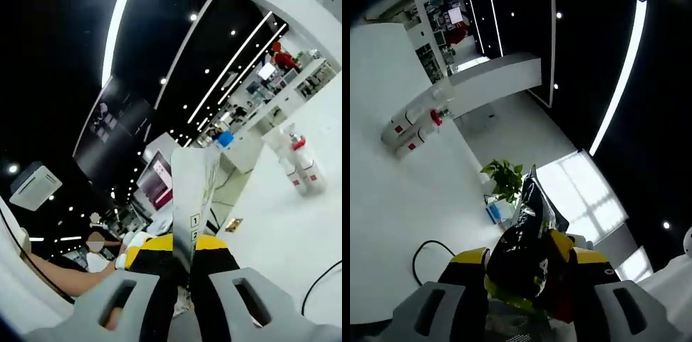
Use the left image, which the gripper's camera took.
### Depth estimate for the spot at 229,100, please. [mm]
4791 mm.

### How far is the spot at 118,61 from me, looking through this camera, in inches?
69.5 in.

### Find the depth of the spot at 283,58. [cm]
204.2 cm.

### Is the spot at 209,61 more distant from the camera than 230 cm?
Yes.

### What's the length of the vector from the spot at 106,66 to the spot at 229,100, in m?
4.682 m.

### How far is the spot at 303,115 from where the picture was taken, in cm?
56.7 cm.

